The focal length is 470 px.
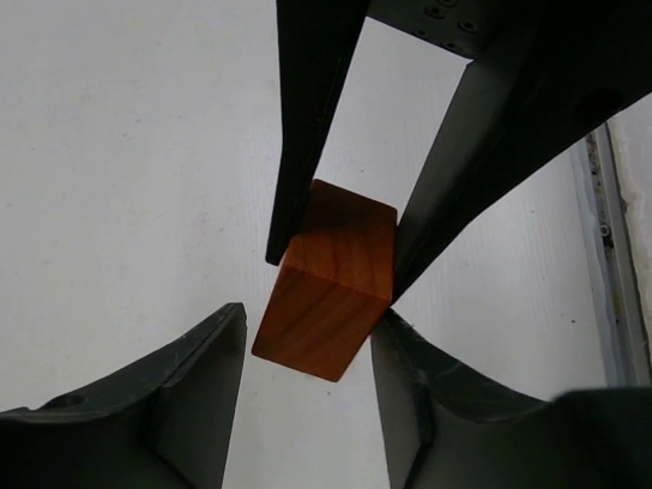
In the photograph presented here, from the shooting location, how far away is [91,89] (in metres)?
0.48

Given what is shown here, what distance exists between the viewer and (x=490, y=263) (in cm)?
38.5

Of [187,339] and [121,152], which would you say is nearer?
[187,339]

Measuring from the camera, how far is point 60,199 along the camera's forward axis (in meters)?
0.46

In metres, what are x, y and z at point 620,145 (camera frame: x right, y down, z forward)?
(0.241, -0.081, 0.386)

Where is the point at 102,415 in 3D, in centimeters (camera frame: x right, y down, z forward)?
(-3.1, 2.4, 6.3)

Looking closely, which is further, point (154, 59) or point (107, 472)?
point (154, 59)

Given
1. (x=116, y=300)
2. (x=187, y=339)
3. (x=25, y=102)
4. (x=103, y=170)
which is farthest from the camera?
(x=25, y=102)

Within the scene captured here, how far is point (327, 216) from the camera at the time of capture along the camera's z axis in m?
0.14

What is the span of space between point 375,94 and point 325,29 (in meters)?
0.36

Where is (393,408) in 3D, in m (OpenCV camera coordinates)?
(0.015, 0.037, 0.106)

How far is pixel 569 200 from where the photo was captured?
15.21 inches

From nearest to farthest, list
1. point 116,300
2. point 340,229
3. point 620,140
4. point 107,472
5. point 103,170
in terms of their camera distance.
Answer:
point 107,472 < point 340,229 < point 620,140 < point 116,300 < point 103,170

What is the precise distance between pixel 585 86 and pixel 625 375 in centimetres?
34.6

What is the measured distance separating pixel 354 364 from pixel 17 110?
43.6 cm

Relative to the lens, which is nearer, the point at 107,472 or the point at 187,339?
the point at 107,472

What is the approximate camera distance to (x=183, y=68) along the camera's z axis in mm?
471

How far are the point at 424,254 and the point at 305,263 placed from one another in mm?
31

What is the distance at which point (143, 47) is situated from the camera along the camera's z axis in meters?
0.48

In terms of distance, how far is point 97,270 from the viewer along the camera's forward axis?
1.438 feet

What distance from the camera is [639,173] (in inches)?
14.91

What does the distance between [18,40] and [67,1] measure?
68mm

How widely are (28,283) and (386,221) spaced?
0.43 meters
